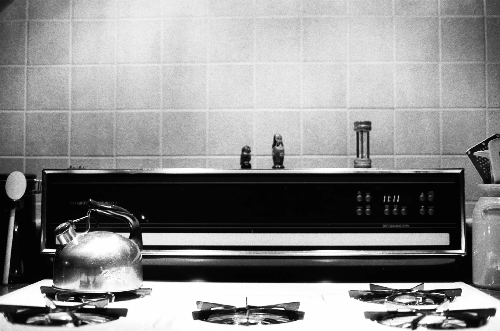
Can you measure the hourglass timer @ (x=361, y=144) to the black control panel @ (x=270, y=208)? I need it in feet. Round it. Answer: 1 foot
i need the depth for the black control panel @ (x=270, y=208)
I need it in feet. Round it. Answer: 4 feet
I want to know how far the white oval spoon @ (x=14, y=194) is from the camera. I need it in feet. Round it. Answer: 4 feet
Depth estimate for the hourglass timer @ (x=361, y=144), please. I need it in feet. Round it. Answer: 5 feet
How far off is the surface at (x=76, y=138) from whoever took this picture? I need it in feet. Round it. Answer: 5 feet
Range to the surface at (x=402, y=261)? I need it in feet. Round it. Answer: 4 feet
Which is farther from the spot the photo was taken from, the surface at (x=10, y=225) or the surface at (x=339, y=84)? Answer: The surface at (x=339, y=84)
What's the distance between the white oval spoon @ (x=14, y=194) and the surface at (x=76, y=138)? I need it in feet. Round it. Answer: 1 foot
